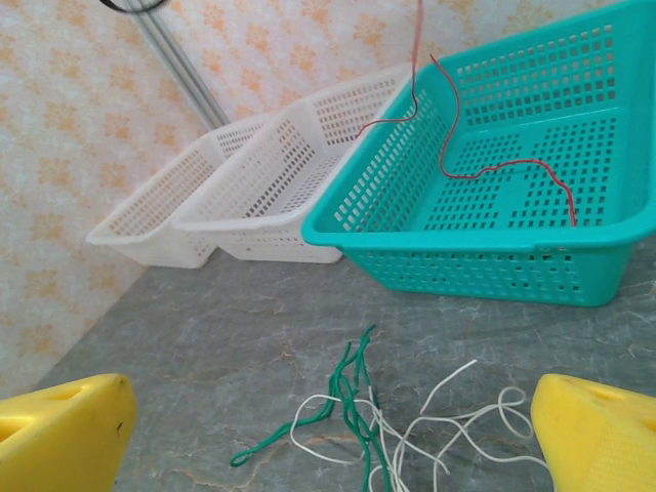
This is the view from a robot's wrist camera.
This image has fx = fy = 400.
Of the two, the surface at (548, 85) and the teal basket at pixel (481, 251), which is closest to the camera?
the teal basket at pixel (481, 251)
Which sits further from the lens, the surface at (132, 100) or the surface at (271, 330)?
the surface at (132, 100)
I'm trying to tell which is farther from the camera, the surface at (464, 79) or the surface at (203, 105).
the surface at (203, 105)
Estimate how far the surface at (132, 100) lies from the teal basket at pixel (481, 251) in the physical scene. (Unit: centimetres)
about 77.0 cm
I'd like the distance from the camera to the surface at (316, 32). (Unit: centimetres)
about 65.1 cm
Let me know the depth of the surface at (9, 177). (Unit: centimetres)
about 62.7 cm
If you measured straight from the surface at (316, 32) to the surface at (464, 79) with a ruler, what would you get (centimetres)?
about 27.5 cm
